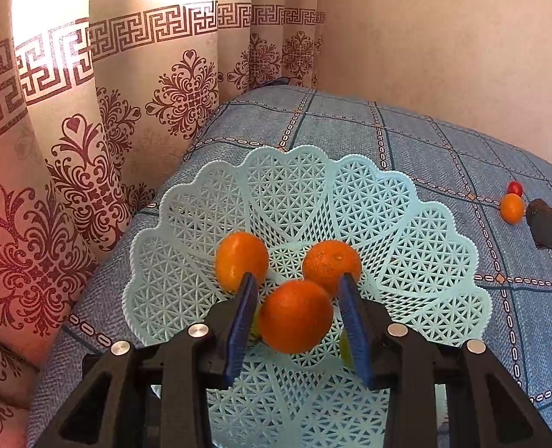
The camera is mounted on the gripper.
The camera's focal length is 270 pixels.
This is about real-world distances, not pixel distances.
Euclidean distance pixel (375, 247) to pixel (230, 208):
12 cm
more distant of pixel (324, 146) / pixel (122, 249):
pixel (324, 146)
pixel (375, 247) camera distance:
20 cm
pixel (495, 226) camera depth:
24 cm
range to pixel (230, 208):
20 cm
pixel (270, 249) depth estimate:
21 cm
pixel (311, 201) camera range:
22 cm
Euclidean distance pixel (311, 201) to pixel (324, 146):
12 cm
